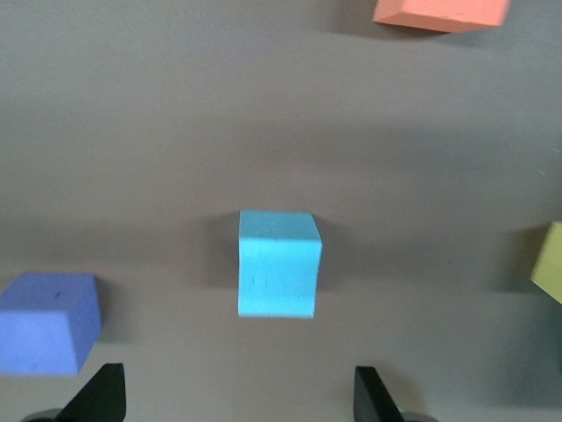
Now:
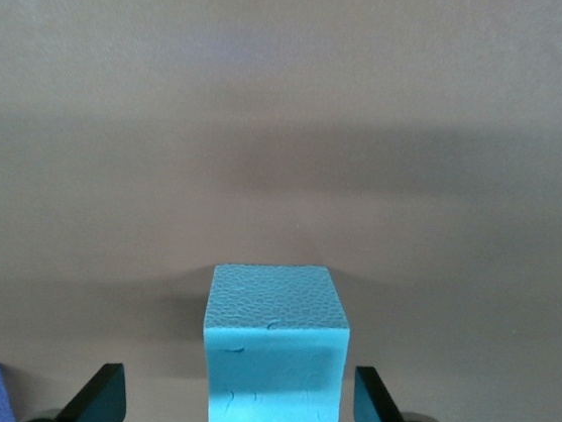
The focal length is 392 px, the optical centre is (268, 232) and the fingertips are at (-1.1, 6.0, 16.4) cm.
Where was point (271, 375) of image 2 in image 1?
[276, 269]
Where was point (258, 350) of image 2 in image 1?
[270, 253]
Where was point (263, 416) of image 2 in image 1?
[271, 295]
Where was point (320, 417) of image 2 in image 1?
[304, 298]
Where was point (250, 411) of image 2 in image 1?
[264, 292]
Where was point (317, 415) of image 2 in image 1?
[302, 296]
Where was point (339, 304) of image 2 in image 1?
[318, 233]
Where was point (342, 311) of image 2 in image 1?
[319, 237]
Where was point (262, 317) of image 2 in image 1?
[272, 235]
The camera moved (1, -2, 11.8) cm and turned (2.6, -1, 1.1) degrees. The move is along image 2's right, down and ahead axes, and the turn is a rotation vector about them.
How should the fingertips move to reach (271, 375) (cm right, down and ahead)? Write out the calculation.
Same point in image 1: (276, 269)
Lens distortion: small
Corrected for the turn = (276, 269) rotated by (-2.6, 1, -1.1) degrees = (284, 287)
Parallax in y = 287 - 375 = -88 px
Pixels from centre = 287 - 232 = 55 px
Depth = (focal length * move down - pixels from centre * move ahead) / parallax = (392 * (-2) - 55 * 11.8) / (-88) = (-784 - 649) / (-88) = -1433 / (-88) = 16.3 cm
Right of the camera = (x - centre x) * depth / focal length = (271 - 268) * 16.3 / 392 = 0.1 cm
Down from the camera = (y - centre y) * depth / focal length = (375 - 232) * 16.3 / 392 = 5.9 cm
From the fingertips = (right, down, depth) - fingertips = (0.1, 5.9, 16.3) - (-1.1, 6.0, 16.4) = (1.2, -0.1, -0.1) cm
Between the fingers? yes
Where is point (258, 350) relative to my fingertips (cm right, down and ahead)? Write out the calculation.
Same point in image 1: (270, 253)
Lens distortion: small
Corrected for the turn = (270, 253) rotated by (-2.6, 1, -1.1) degrees = (277, 271)
Parallax in y = 271 - 350 = -79 px
Pixels from centre = 271 - 232 = 39 px
Depth = (focal length * move down - pixels from centre * move ahead) / parallax = (392 * (-2) - 39 * 11.8) / (-79) = (-784 - 460.2) / (-79) = -1244.2 / (-79) = 15.7 cm
Right of the camera = (x - centre x) * depth / focal length = (258 - 268) * 15.7 / 392 = -0.4 cm
Down from the camera = (y - centre y) * depth / focal length = (350 - 232) * 15.7 / 392 = 4.7 cm
From the fingertips = (right, down, depth) - fingertips = (-0.4, 4.7, 15.7) - (-1.1, 6.0, 16.4) = (0.7, -1.3, -0.7) cm
Between the fingers? maybe
